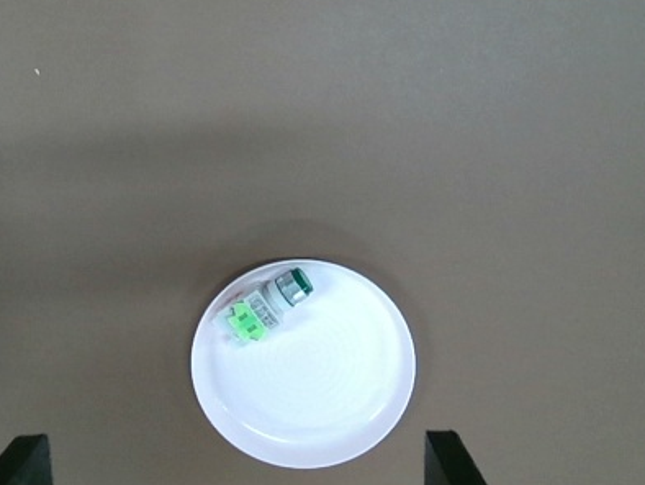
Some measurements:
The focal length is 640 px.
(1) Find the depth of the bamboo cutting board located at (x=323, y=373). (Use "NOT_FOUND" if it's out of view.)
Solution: NOT_FOUND
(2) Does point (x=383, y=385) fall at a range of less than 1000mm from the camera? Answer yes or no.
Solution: Yes
